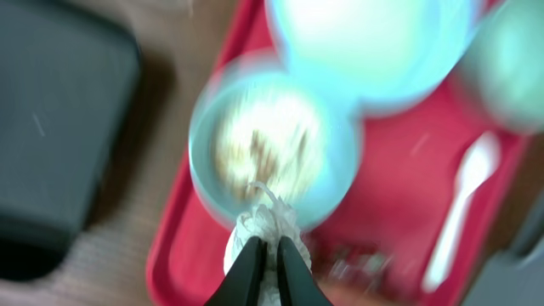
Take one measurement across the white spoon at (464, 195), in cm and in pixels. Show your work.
Actual size ~ 17.4 cm
Edges: (422, 288), (492, 134)
Size in the image = sqrt((492 - 422)**2 + (288 - 134)**2) = 169 px
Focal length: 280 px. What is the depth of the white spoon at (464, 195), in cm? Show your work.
Depth = focal length * actual size / size in the image = 280 * 17.4 / 169 = 28.8 cm
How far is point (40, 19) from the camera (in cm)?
18.9
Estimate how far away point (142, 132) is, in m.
0.215
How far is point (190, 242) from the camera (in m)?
0.231
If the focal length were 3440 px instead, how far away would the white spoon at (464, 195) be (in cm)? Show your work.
Depth = focal length * actual size / size in the image = 3440 * 17.4 / 169 = 354.2 cm
